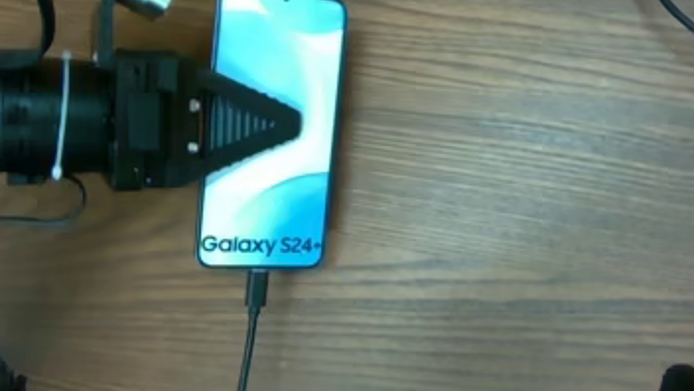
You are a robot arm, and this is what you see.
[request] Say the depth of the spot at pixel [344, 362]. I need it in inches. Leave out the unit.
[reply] 16.1
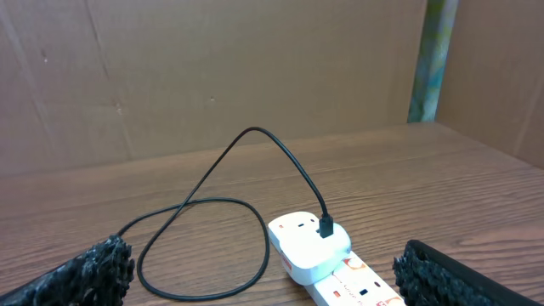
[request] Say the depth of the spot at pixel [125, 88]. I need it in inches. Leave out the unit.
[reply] 21.9
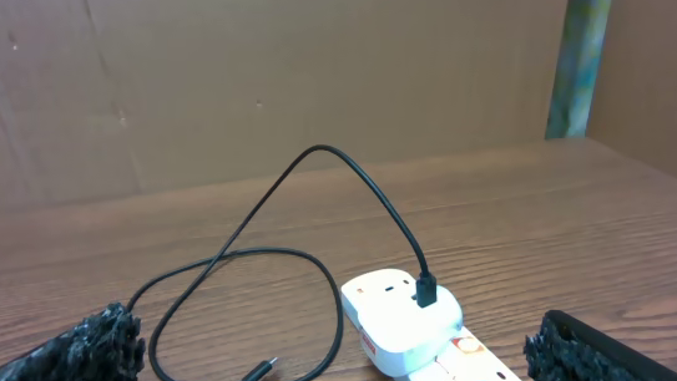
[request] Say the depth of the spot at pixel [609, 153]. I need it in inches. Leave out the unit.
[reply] 25.1
